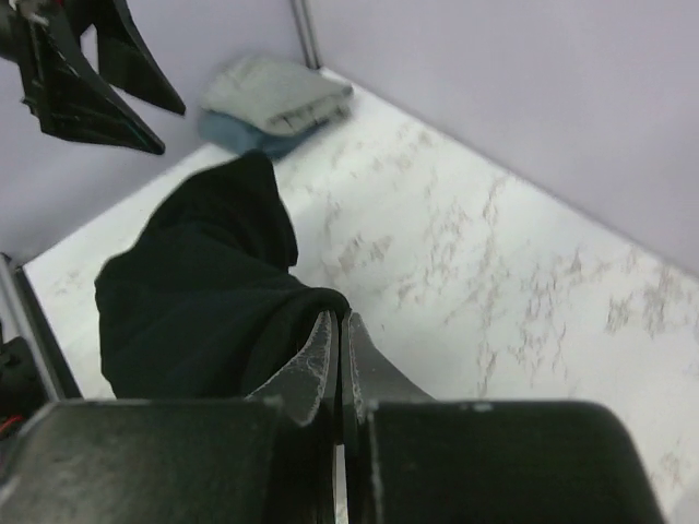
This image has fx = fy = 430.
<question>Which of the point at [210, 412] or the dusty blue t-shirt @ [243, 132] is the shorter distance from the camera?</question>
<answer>point at [210, 412]</answer>
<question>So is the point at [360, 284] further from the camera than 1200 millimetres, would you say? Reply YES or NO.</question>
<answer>NO.</answer>
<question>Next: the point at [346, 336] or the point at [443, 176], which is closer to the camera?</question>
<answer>point at [346, 336]</answer>
